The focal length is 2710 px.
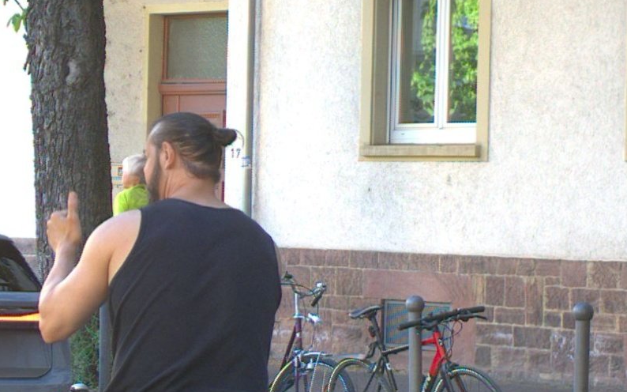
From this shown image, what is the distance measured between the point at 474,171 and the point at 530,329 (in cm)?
143

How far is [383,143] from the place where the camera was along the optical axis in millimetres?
22773

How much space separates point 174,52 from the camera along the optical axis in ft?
83.6

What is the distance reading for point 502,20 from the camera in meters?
21.7

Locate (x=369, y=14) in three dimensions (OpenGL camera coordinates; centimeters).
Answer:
(47, 152, -2296)

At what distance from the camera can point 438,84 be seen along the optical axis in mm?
23017

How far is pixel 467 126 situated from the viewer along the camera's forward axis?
73.3 feet

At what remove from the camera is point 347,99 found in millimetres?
23074

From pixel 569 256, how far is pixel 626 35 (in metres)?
1.77

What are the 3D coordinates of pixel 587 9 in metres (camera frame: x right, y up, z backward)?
(2.11, 1.42, -21.00)

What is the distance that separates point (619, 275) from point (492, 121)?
5886 mm

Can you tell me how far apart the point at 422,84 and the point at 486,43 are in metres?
3.66

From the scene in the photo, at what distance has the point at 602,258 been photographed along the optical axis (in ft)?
68.5

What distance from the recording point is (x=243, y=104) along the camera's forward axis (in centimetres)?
2509

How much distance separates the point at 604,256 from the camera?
20.8 m

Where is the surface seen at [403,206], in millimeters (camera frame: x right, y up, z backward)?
(750, -86, -22595)
